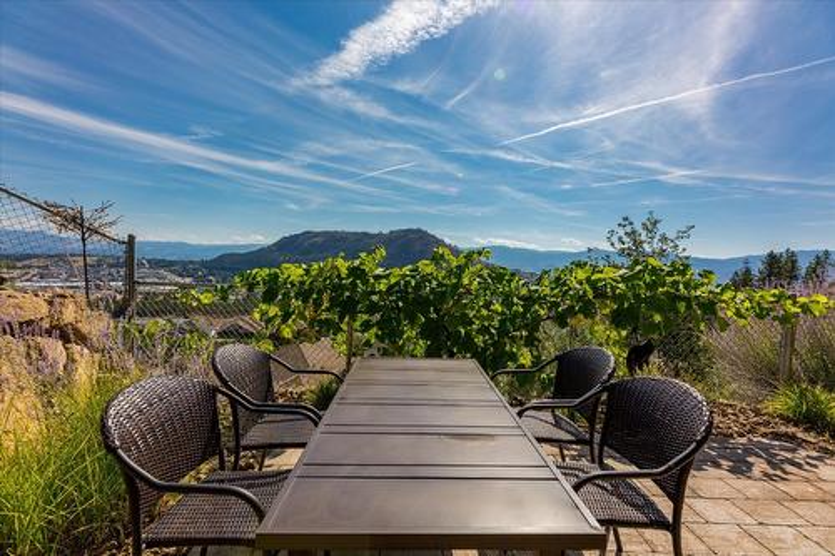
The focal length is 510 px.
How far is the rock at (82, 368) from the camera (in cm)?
299.1
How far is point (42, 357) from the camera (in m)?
3.139
